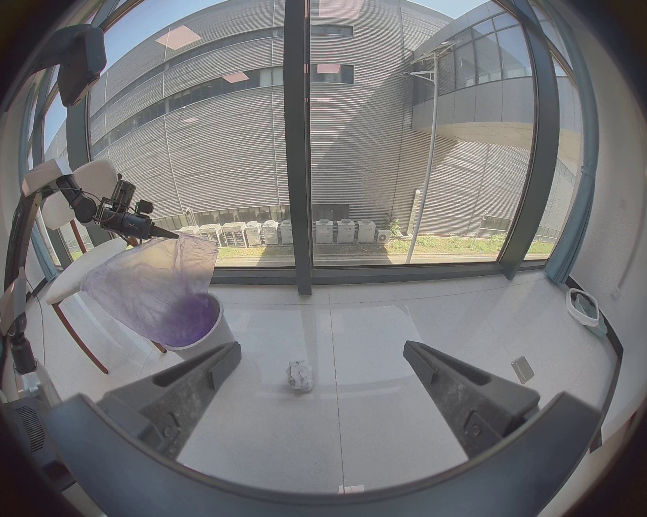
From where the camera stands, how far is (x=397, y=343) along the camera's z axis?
605 millimetres

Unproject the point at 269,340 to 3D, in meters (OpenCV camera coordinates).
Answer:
(-0.207, 0.315, 0.628)

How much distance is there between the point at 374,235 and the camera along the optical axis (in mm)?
860

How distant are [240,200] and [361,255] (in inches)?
25.97

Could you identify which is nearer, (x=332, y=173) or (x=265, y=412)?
(x=265, y=412)

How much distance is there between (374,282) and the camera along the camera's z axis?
0.903 meters

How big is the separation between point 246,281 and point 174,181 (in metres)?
0.646

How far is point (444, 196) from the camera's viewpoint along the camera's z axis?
0.747 m

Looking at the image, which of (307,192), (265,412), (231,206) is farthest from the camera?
(231,206)

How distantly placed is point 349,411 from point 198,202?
1.065 metres

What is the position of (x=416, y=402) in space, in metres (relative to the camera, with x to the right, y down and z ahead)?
(0.296, 0.450, 0.412)

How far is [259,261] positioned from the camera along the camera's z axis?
0.919 meters

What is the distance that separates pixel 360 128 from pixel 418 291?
0.814 metres

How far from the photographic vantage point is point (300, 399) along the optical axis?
449 millimetres

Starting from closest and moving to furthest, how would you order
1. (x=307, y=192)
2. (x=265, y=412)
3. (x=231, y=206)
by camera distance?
(x=265, y=412) < (x=307, y=192) < (x=231, y=206)

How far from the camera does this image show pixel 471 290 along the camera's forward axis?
817mm

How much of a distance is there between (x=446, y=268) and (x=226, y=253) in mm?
1280

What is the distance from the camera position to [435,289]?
2.753 ft

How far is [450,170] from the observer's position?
677mm

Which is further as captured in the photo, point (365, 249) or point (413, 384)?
point (365, 249)

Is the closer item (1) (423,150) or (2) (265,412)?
(2) (265,412)

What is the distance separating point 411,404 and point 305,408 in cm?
32.9

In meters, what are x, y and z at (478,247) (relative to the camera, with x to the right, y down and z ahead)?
(1.015, -0.074, 0.901)
